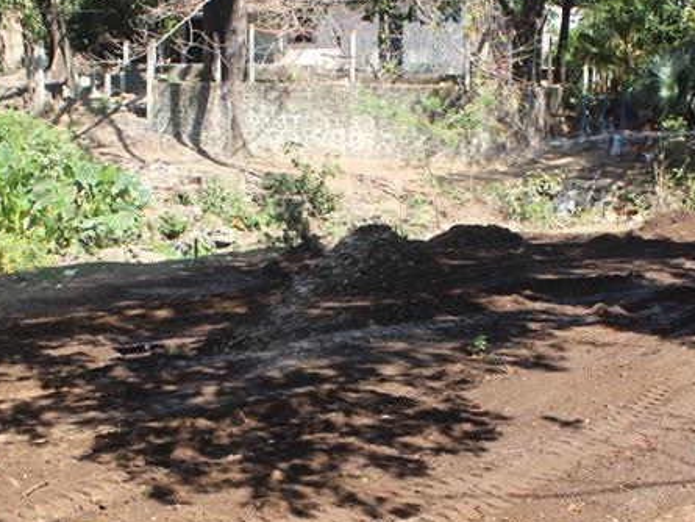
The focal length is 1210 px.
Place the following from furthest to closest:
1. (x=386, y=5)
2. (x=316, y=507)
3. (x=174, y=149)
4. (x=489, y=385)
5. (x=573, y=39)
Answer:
(x=573, y=39) > (x=174, y=149) > (x=386, y=5) > (x=489, y=385) > (x=316, y=507)

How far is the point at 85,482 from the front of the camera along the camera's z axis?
22.9 feet

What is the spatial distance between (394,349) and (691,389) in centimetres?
228

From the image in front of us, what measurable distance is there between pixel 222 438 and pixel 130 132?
21326mm

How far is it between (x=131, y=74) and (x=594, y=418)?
27727mm

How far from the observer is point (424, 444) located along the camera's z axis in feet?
25.1

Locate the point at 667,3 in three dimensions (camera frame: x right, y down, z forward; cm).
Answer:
(777, -621, 2979)

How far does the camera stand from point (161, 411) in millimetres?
8193

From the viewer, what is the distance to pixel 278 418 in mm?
7997

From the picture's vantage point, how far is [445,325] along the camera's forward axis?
10377mm

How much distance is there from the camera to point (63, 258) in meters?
16.9

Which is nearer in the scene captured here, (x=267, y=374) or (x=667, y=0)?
(x=267, y=374)

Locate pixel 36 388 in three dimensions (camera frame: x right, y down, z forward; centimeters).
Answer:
(-229, 94, 892)

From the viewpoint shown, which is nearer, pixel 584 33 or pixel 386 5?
pixel 386 5

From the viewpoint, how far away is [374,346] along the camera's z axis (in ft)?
31.6

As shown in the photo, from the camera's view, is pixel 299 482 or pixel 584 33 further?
pixel 584 33

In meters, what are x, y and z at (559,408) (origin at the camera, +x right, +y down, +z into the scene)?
(1.46, 1.02, 8.31)

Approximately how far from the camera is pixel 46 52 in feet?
129

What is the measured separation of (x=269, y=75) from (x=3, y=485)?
81.3 feet

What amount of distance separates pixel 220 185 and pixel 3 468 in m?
15.5

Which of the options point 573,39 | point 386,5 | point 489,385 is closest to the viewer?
point 489,385

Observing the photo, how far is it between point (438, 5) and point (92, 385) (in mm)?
17757

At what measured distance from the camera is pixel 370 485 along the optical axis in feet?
23.1
